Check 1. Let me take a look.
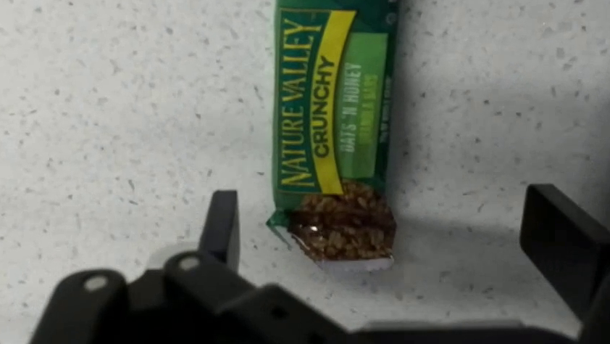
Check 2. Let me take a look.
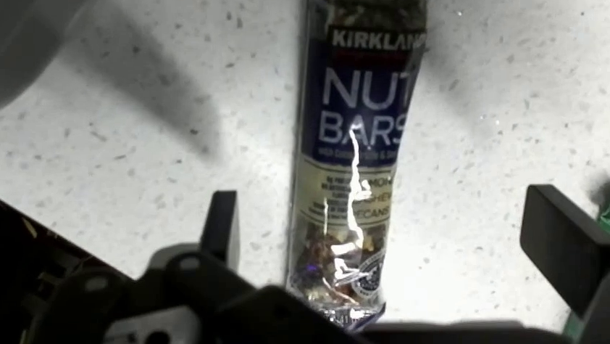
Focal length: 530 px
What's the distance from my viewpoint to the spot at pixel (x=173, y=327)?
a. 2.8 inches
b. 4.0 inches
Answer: b.
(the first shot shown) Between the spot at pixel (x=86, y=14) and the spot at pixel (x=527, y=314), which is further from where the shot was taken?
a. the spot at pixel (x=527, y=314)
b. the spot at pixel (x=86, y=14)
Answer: a.
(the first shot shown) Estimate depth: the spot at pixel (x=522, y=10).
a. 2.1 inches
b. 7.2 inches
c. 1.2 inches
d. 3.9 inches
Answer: b.
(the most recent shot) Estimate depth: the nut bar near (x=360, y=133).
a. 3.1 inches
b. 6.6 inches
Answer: b.
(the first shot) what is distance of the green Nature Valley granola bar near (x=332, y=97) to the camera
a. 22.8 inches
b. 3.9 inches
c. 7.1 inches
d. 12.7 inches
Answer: c.
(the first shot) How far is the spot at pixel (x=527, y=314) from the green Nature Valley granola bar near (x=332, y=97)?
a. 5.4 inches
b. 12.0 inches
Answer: a.
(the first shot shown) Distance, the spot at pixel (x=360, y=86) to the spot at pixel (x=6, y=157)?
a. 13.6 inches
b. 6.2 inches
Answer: b.
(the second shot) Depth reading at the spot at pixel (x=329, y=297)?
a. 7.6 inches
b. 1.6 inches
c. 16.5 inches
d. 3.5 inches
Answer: a.
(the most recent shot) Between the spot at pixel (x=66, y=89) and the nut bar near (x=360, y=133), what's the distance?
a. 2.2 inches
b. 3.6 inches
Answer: b.
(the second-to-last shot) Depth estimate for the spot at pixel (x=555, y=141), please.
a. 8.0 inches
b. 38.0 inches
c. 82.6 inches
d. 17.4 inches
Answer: a.
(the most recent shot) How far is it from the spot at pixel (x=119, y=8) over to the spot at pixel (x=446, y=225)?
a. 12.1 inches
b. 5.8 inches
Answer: b.
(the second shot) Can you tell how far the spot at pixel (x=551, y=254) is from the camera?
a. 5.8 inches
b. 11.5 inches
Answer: a.
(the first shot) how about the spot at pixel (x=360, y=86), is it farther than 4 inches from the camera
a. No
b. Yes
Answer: b.
